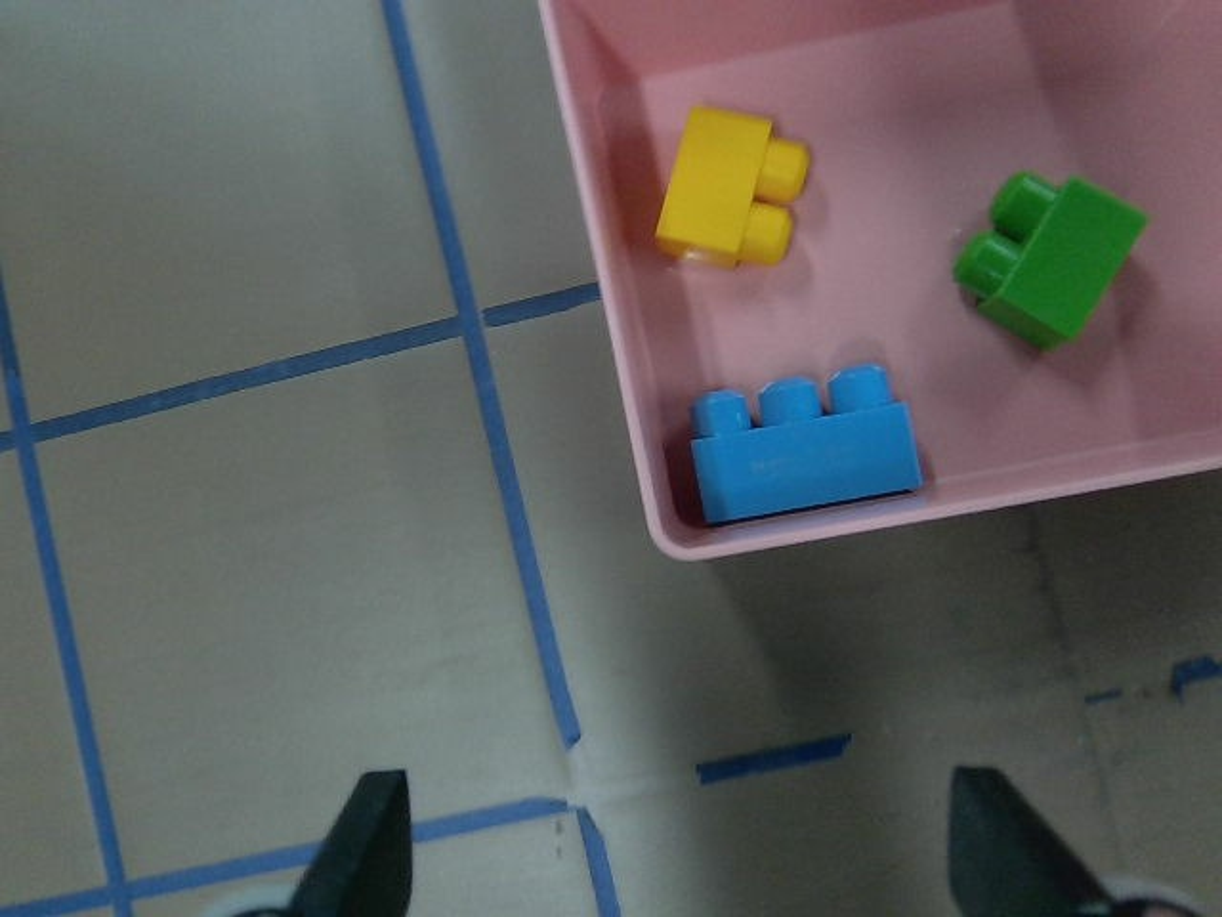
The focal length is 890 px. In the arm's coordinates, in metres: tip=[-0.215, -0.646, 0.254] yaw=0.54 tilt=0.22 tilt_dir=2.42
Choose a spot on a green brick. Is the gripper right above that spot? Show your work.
Green brick: at (1045, 266)
Spot straight below the gripper: (686, 636)
Error right in the image ≈ 0.159 m
Error up in the image ≈ 0.158 m
Image right, in the arm's axes = (cos(yaw), sin(yaw)) = (cos(0.54), sin(0.54)) = (0.858, 0.514)
Image up, in the arm's axes = (-sin(yaw), cos(yaw)) = (-0.514, 0.858)
Move = error right × image right + error up × image up = 0.159 × (0.858, 0.514) + 0.158 × (-0.514, 0.858) = (0.055, 0.217) m
New position = tip + move = (-0.215, -0.646) + (0.055, 0.217) = (-0.160, -0.429) m
Length of the move = √(0.055² + 0.217²) = 0.224 m
Lined up (within 0.02 m)? 0.224 ≥ 0.02, so no
